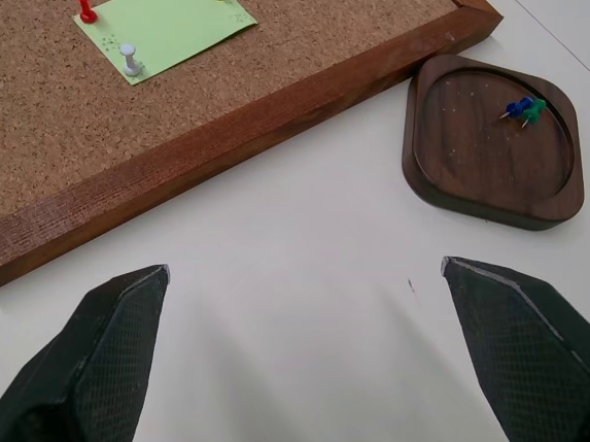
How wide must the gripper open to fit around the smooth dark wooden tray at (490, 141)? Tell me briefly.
Roughly 91 millimeters.
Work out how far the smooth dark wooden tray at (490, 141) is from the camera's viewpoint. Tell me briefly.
Maybe 201 millimeters.
